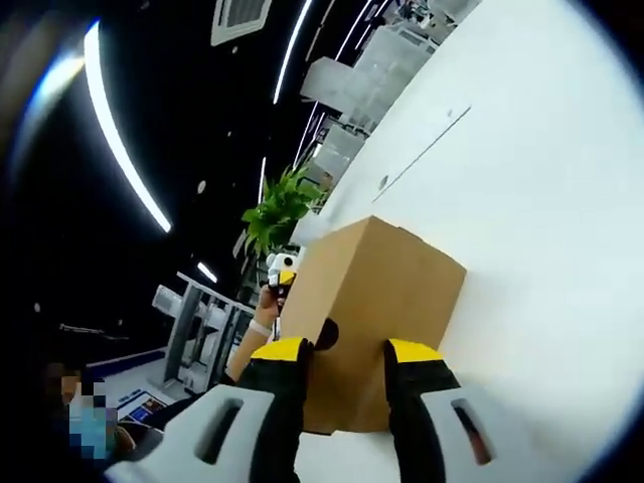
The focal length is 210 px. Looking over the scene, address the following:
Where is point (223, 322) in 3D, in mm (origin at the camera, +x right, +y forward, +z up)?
(-1083, 1729, -756)

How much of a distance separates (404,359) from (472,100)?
1.248 feet

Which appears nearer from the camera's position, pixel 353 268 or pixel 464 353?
pixel 353 268

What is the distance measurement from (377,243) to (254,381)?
87 millimetres

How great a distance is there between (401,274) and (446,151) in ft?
0.886

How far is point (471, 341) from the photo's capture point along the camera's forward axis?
0.130 meters

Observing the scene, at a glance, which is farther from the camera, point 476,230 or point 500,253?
point 476,230

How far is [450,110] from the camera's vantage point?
29.9 cm

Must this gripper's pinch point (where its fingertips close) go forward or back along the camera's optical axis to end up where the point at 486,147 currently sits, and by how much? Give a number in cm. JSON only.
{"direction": "forward", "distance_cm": 6.0}

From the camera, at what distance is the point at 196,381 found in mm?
1453

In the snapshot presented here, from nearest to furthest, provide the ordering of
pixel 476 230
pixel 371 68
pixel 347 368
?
pixel 347 368 → pixel 476 230 → pixel 371 68

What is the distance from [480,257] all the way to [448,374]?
0.130 m

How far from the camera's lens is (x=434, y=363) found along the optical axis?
0.253ft

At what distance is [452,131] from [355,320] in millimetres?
335

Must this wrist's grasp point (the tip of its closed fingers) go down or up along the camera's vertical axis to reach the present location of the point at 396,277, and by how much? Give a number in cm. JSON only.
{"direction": "up", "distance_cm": 3.8}

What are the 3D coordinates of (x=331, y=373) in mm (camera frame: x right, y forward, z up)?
(-3, 96, -68)

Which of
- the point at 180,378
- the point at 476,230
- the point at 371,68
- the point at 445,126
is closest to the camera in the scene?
the point at 476,230

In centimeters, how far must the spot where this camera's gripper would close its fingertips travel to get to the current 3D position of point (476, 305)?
10.5

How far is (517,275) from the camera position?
114 mm

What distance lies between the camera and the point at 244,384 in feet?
0.208

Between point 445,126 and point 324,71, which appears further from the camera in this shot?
point 324,71

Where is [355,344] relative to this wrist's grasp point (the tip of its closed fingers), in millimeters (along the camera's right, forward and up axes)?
(-1, -27, 3)

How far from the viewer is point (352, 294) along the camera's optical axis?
0.329 feet

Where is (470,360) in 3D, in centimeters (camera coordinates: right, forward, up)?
(10.3, 12.1, -9.0)

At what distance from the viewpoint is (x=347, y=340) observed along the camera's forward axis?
99 millimetres

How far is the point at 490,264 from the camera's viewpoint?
144 mm

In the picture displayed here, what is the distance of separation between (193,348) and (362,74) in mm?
3935
